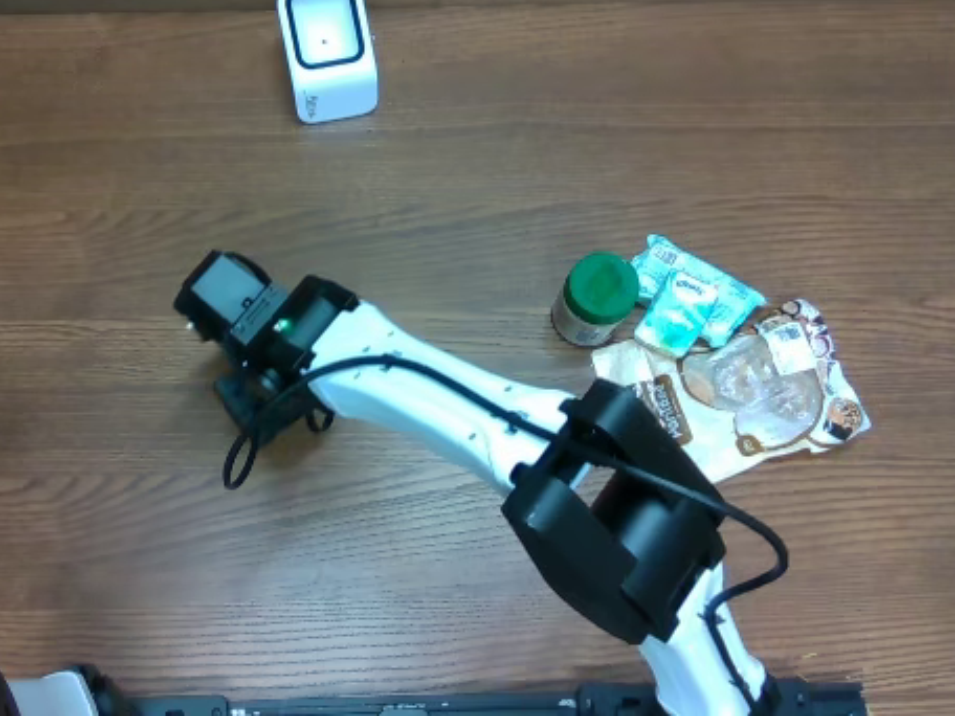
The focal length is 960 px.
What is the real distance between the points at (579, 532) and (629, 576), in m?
0.042
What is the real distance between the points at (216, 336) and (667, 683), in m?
0.396
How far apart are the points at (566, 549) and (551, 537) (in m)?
0.012
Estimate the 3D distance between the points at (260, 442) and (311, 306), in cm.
19.7
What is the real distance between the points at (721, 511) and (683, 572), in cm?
4.0
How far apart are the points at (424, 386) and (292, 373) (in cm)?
10.2
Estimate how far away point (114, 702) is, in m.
0.701
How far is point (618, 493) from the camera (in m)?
0.529
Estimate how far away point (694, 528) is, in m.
0.511
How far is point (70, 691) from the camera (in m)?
0.655
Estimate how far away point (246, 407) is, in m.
0.789
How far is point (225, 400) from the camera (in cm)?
78.7
